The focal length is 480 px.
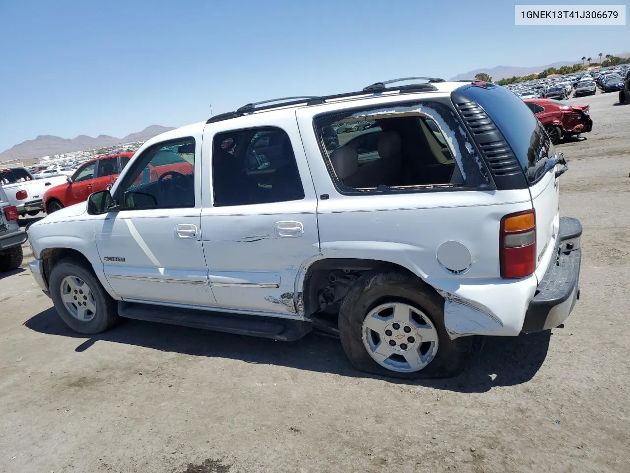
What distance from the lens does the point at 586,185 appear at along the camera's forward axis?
9367 mm

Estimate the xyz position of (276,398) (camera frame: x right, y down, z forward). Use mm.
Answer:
(-280, 1173, 3512)

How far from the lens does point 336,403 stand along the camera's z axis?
3.34 m

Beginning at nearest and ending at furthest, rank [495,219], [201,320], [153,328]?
[495,219] → [201,320] → [153,328]

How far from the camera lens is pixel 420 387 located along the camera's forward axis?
3.39m

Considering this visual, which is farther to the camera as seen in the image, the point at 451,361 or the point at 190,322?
the point at 190,322

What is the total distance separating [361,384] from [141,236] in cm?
230

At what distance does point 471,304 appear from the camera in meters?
3.02

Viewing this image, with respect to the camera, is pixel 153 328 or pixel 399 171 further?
pixel 153 328

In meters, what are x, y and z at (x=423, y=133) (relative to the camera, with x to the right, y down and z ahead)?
(0.92, -0.87, 4.12)

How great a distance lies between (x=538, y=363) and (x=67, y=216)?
14.8 ft

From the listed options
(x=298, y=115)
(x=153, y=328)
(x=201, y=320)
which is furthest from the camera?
(x=153, y=328)

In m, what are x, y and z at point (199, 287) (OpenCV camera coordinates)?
(-0.99, 0.43, 4.12)

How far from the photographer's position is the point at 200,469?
113 inches

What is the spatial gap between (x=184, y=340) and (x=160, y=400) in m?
1.11

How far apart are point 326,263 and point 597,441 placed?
6.34 feet

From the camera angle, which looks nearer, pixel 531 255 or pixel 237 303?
pixel 531 255

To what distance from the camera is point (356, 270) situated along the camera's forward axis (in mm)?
3580

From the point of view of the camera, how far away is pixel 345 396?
340cm

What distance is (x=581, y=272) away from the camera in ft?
16.7

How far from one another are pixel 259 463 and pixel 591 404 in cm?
204

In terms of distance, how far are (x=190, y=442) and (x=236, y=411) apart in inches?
15.1

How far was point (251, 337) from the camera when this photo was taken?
15.1 feet
